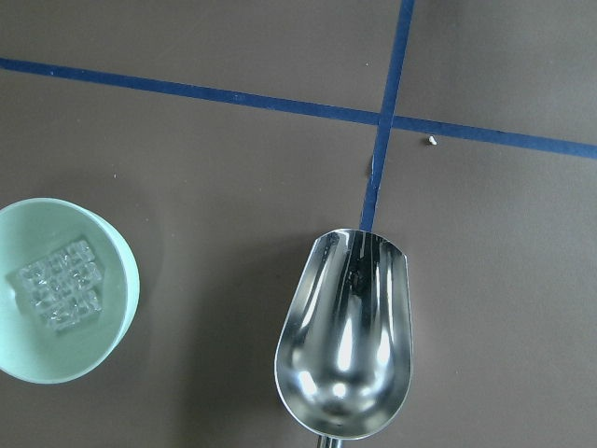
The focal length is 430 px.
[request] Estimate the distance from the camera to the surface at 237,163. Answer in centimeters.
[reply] roughly 35.6 cm
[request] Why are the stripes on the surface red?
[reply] The stripes on the surface are not red; they are blue.
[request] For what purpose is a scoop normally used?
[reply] A scoop is normally used for picking up and transferring loose items such as ice, grain or flour.
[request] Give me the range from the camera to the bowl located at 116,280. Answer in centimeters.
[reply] roughly 36.0 cm
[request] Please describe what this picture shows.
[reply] The picture shows a shiny metal scoop and a pale green bowl holding a clear, lumpy item, both resting on a dark surface with crossing blue lines.
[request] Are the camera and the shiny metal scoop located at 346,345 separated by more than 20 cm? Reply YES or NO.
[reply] YES
